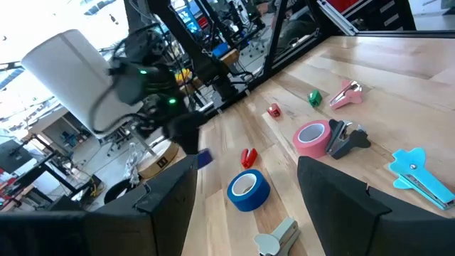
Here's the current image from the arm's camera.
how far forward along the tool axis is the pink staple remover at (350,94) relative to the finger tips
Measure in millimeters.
Approx. 279 millimeters.

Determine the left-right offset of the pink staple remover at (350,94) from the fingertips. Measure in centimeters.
Right: 18.8 centimeters.

